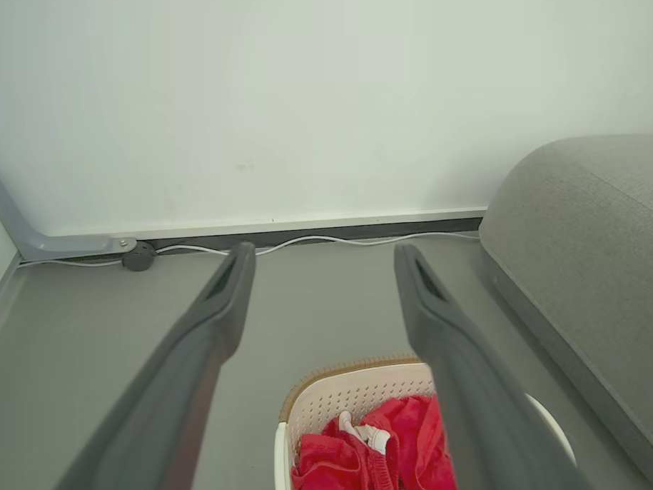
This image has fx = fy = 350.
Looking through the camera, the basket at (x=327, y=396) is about 16 inches away.
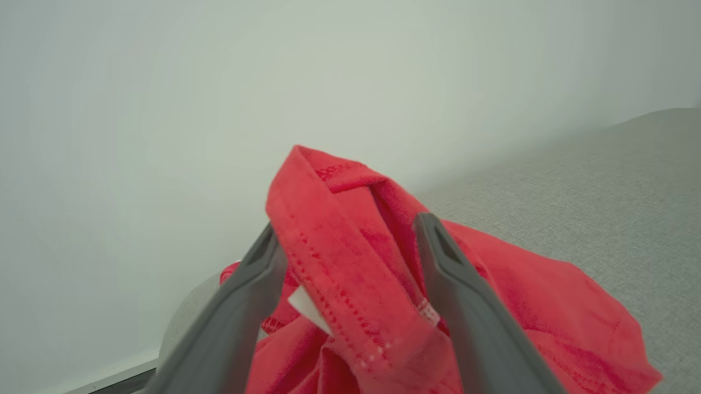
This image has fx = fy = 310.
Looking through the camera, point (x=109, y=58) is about 12 inches away.
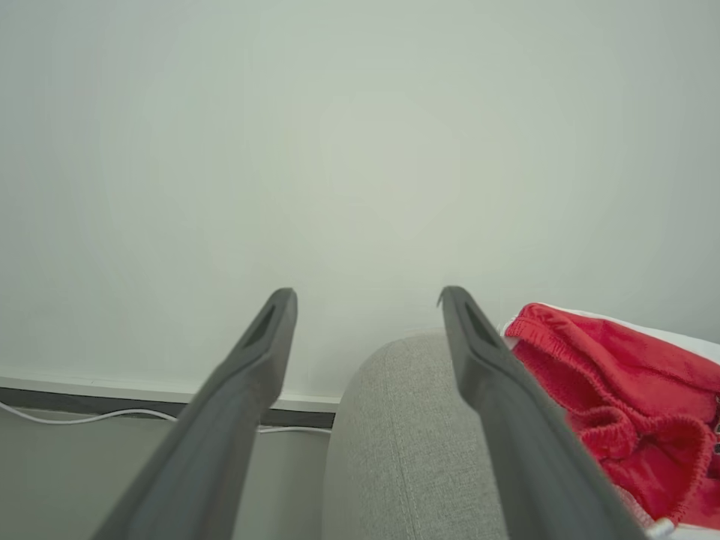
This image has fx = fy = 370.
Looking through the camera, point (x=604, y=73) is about 14 inches away.
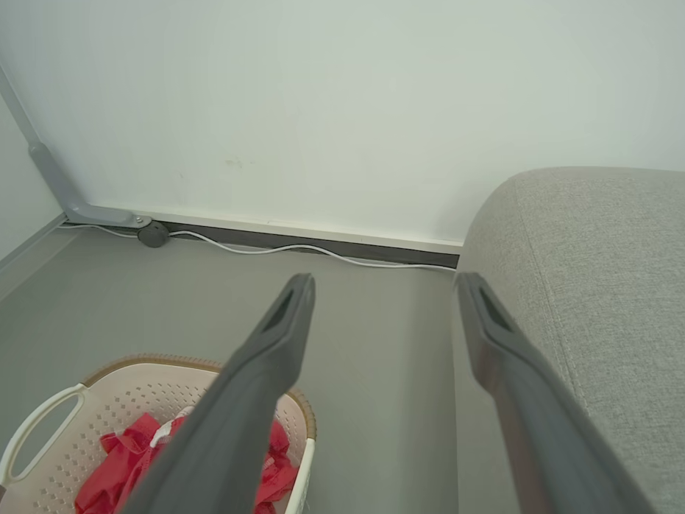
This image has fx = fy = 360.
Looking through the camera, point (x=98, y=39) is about 25 inches away.
